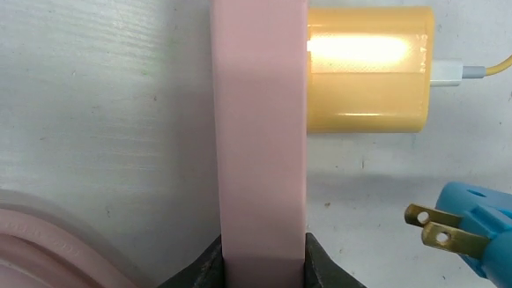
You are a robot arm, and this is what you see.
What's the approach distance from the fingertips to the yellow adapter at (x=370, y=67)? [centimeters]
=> 2.8
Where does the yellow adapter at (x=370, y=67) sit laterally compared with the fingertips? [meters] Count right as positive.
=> +0.037
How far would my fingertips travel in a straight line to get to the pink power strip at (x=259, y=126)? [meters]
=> 0.063
